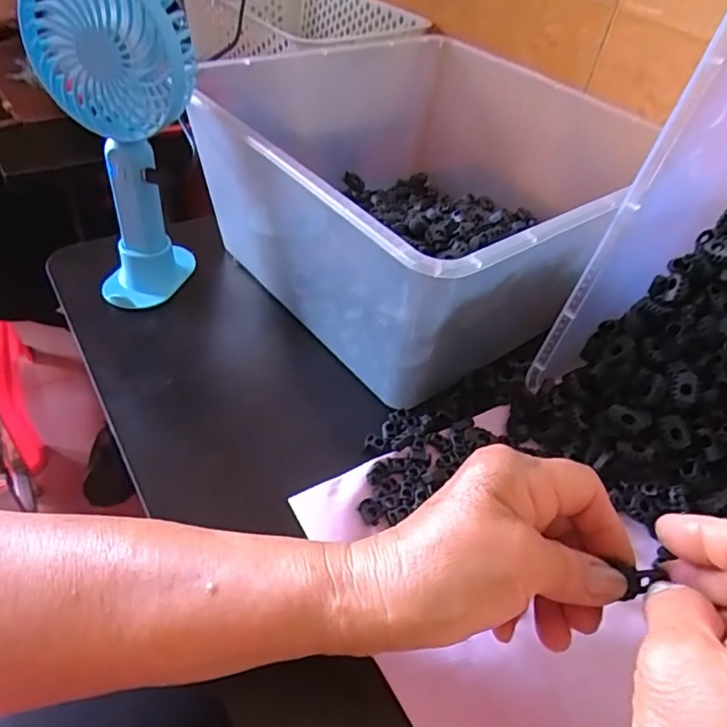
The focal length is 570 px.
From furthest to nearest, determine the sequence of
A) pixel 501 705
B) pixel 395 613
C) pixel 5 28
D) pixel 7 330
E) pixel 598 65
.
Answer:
pixel 7 330 > pixel 5 28 > pixel 598 65 > pixel 501 705 > pixel 395 613

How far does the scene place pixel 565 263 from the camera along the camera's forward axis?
373 mm

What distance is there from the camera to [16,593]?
0.24m

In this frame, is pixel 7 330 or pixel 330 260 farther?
pixel 7 330

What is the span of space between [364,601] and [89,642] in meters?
0.12

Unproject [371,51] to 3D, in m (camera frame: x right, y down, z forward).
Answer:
(0.008, -0.288, 0.522)

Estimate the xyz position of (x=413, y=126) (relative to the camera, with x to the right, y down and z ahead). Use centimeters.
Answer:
(5.6, -26.3, 62.8)

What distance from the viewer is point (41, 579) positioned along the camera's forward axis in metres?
0.24

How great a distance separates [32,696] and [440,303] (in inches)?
10.34

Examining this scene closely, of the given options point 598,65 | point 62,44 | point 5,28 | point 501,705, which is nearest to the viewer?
point 501,705

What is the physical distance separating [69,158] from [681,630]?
2.069 ft

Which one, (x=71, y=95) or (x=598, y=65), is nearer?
(x=71, y=95)

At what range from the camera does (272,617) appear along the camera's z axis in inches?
8.87

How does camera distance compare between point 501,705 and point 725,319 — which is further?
point 725,319

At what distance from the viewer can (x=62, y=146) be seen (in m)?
0.57

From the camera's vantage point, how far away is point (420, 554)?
0.22 metres

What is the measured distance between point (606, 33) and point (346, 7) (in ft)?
1.36

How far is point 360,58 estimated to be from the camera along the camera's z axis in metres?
0.52

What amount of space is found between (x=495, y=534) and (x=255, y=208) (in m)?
0.33

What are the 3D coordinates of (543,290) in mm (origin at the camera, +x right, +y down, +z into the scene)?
(123, -50, 386)

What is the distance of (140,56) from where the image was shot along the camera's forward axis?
32.5cm

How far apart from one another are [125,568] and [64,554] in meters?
0.03

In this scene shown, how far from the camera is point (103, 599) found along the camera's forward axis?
235mm
